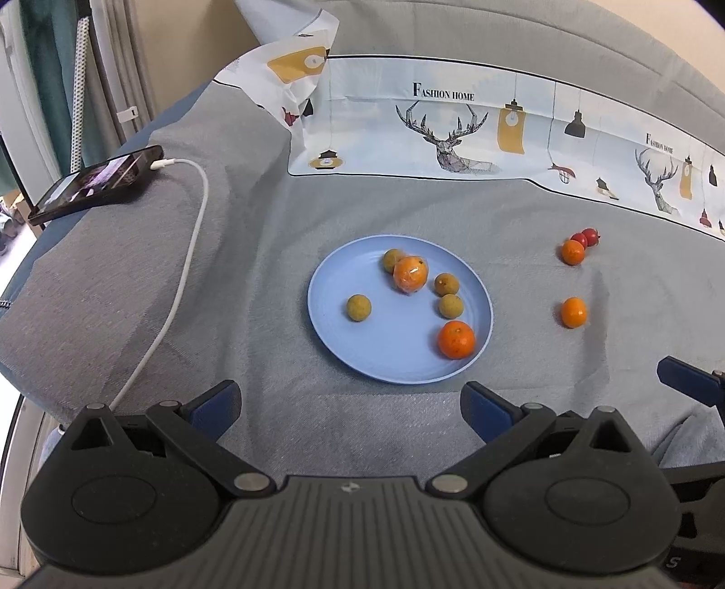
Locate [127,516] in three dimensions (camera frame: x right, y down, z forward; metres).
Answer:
(-0.041, 0.039, 0.041)

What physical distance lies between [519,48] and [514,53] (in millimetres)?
18

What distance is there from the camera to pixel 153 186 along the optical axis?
24.2 centimetres

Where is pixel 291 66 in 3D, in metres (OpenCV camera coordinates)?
(-0.109, -0.410, 0.476)

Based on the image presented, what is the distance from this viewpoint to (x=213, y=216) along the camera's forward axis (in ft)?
0.924

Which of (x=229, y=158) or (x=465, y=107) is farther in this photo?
(x=465, y=107)

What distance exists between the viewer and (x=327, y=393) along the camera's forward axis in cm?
29.4

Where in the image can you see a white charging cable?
[190,254]

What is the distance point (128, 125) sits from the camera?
550 mm

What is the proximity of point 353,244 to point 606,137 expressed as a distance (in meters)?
0.678

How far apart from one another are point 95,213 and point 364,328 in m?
0.279

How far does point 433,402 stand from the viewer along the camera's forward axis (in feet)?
0.949

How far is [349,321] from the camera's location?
34.6 cm

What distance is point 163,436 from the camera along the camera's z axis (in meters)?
0.073

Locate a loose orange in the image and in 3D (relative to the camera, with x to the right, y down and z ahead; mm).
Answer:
[573,312], at (263, 12, 343)

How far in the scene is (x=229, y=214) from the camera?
0.306 metres

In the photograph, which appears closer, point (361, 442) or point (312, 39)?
point (361, 442)

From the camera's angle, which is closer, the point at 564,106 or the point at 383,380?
the point at 383,380

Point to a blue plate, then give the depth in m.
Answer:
(335, 317), 0.347 m

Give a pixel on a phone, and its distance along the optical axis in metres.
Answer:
[97, 183], 0.224 metres

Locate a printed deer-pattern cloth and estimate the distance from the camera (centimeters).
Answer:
[453, 132], 60.4 centimeters

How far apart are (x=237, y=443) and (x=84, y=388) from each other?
15.0 centimetres
